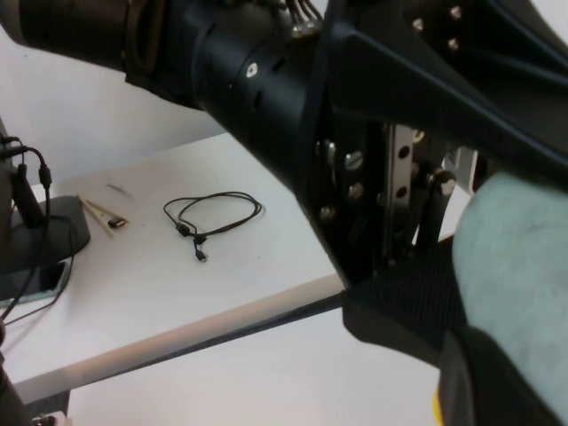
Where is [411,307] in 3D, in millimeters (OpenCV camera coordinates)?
(37, 24, 154)

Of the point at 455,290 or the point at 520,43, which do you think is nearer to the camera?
the point at 520,43

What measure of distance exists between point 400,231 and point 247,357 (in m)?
0.402

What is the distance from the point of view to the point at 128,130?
1.124m

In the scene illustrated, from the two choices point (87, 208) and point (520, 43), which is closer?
point (520, 43)

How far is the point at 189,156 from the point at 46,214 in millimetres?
290

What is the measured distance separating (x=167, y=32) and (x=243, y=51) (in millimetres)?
65

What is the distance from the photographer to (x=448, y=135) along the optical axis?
0.117 m

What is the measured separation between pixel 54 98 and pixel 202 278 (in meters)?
0.610

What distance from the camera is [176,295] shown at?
0.675 metres

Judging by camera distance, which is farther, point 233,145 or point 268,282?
point 233,145

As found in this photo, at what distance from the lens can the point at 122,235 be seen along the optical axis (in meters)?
0.842

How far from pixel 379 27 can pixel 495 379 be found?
7.8cm

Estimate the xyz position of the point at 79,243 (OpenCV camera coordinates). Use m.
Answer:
(-0.309, 0.029, 0.826)

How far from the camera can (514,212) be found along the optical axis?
4.58 inches

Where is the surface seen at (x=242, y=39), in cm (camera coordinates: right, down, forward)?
(-1.4, -6.6, 19.3)

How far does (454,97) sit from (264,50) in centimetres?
9.0

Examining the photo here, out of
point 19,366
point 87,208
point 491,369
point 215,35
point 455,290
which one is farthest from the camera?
point 87,208

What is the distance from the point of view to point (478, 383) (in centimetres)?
9.1

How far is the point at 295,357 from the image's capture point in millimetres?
534

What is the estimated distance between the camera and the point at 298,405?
48.3cm

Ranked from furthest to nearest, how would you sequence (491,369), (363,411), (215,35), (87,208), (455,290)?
1. (87,208)
2. (363,411)
3. (215,35)
4. (455,290)
5. (491,369)

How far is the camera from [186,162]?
1.031 m
